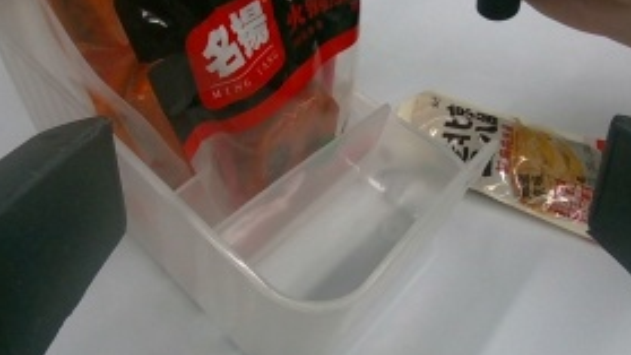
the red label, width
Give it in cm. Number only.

3.5

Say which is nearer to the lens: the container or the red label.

red label

